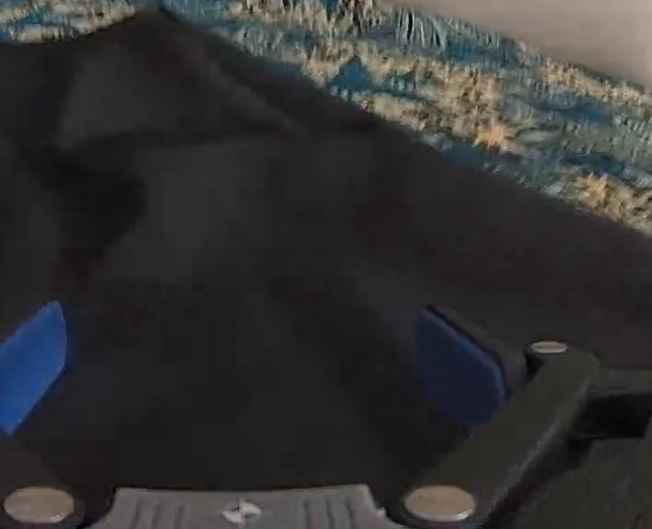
Give me the difference in range between the surface at (500, 40) and the surface at (357, 383), the first being farther.
Close to 10.6 inches.
Give me the difference in range between the surface at (222, 260) and the surface at (636, 388), the first being farther.
Close to 4.8 inches.
The surface at (246, 233) is less than 20 inches from camera, true?
Yes
What's the z-distance of the surface at (165, 192) from the camera?
Maybe 8.8 inches.
10 inches: is the surface at (595, 301) farther than that from the camera?
No
Can you estimate how far the surface at (636, 388) is from the surface at (595, 301)?
My estimate is 5.0 inches.
